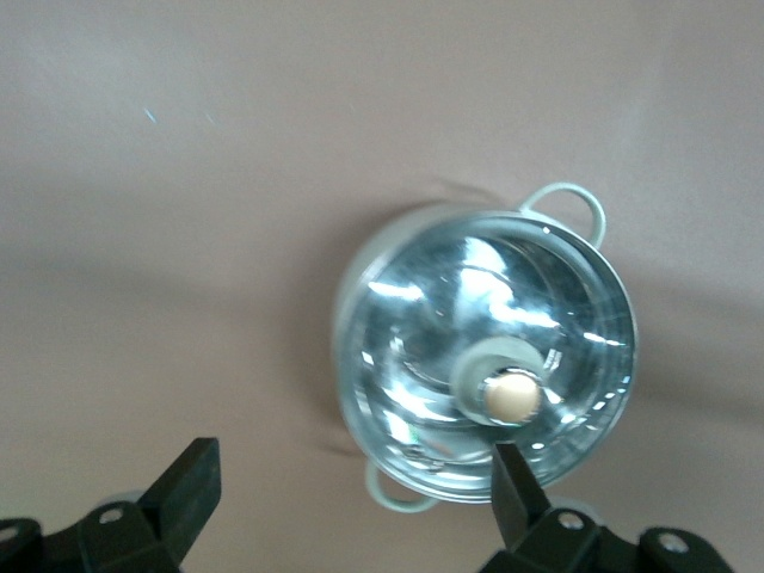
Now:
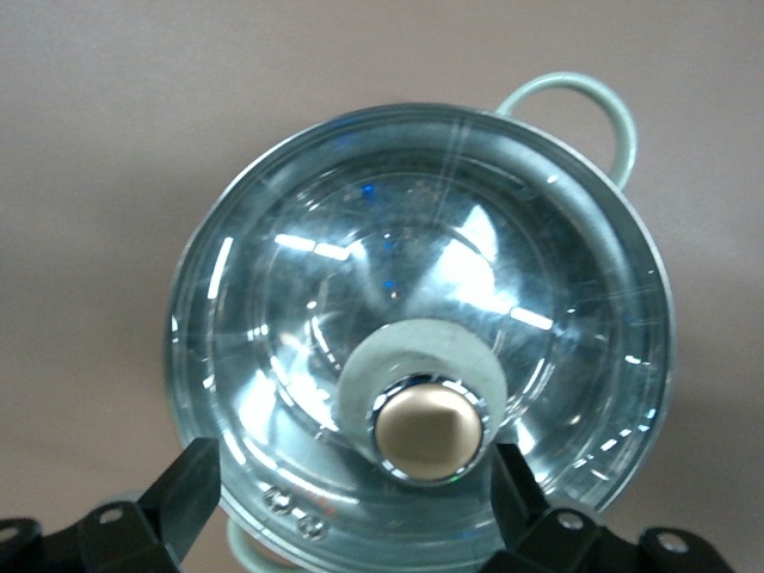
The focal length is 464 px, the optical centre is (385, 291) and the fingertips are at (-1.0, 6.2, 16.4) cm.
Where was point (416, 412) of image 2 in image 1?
[507, 388]
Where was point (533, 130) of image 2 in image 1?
[544, 221]
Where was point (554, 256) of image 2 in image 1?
[557, 284]
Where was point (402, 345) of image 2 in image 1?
[487, 352]
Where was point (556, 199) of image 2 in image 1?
[559, 255]
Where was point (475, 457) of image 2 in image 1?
[540, 409]
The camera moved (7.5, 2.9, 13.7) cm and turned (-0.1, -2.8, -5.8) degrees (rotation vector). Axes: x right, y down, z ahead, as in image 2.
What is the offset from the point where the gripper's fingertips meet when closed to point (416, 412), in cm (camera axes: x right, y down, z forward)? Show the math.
In image 1: (507, 388)
Lens distortion: small
Corrected for the turn = (507, 388) rotated by (0.1, 2.8, 5.8) degrees = (521, 402)
Parallax in x = 521 − 416 = 105 px
Pixels from centre = 521 − 385 = 136 px
Depth = (focal length × move right − pixels from centre × move ahead) ÷ parallax = (464 × 7.5 − 136 × 13.7) ÷ 105 = (3480 − 1863.2) ÷ 105 = 1616.8 ÷ 105 = 15.4 cm
Right of the camera = (x − centre x) × depth ÷ focal length = (416 − 385) × 15.4 ÷ 464 = 1.0 cm
Down from the camera = (y − centre y) × depth ÷ focal length = (412 − 291) × 15.4 ÷ 464 = 4.0 cm
Offset = (right, down, depth) − fingertips = (1.0, 4.0, 15.4) − (-1.0, 6.2, 16.4) = (2.0, -2.2, -1.0) cm
Between the fingers? no
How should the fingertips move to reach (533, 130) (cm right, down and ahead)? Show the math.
In image 1: (544, 221)
Lens distortion: small
Corrected for the turn = (544, 221) rotated by (0.1, 2.8, 5.8) degrees = (576, 237)
Parallax in y = 237 − 130 = 107 px
Pixels from centre = 237 − 291 = -54 px
Depth = (focal length × move down − pixels from centre × move ahead) ÷ parallax = (464 × 2.9 − (-54) × 13.7) ÷ 107 = (1345.6 − (-739.8)) ÷ 107 = 2085.4 ÷ 107 = 19.5 cm
Right of the camera = (x − centre x) × depth ÷ focal length = (533 − 385) × 19.5 ÷ 464 = 6.2 cm
Down from the camera = (y − centre y) × depth ÷ focal length = (130 − 291) × 19.5 ÷ 464 = -6.8 cm
Offset = (right, down, depth) − fingertips = (6.2, -6.8, 19.5) − (-1.0, 6.2, 16.4) = (7.2, -13.0, 3.1) cm
Between the fingers? no
